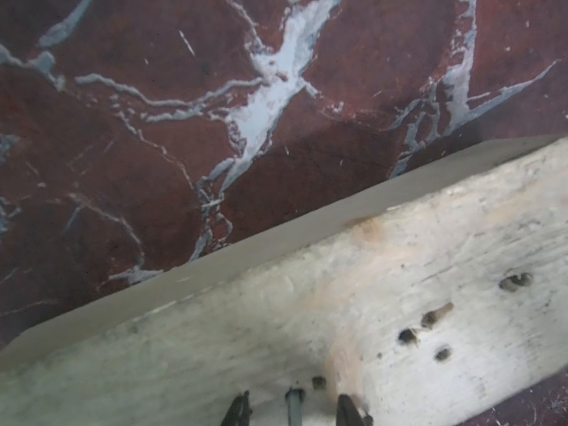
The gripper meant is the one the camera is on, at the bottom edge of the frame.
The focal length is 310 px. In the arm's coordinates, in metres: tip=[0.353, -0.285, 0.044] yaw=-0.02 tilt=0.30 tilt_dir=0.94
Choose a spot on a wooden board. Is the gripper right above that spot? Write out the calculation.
Wooden board: at (111, 388)
Going straight down, the gripper lands at: (292, 408)
Gap right in the picture ~ -0.051 m
Gap up in the picture ~ 0.011 m
Picture right, in the arm's axes = (cos(yaw), sin(yaw)) = (cos(-0.02), sin(-0.02)) = (1.000, -0.020)
Picture up, in the arm's axes = (-sin(yaw), cos(yaw)) = (0.020, 1.000)
Move = gap right * picture right + gap up * picture up = -0.051 * (1.000, -0.020) + 0.011 * (0.020, 1.000) = (-0.051, 0.012) m
New position = tip + move = (0.353, -0.285) + (-0.051, 0.012) = (0.302, -0.273) m
Length of the move = sqrt((-0.051)**2 + 0.012**2) = 0.052 m
Lined up (within 0.02 m)? 0.052 >= 0.02, so no
